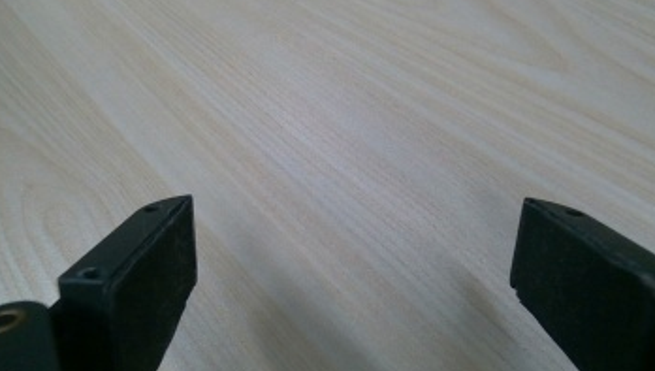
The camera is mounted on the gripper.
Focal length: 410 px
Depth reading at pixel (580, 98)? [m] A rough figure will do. The camera is 0.14m from pixel (580, 98).
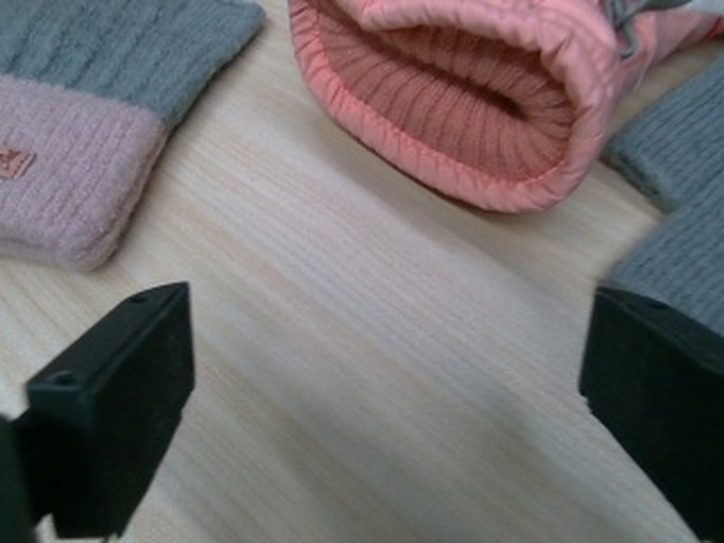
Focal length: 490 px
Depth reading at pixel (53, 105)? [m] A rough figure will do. The camera is 0.15m from pixel (53, 105).
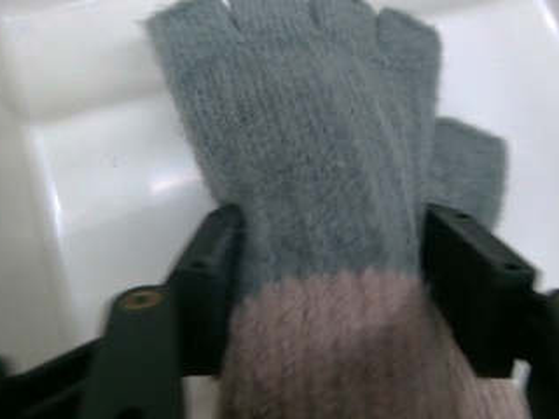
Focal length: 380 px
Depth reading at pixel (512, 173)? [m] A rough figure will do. The camera is 0.14m from pixel (512, 173).
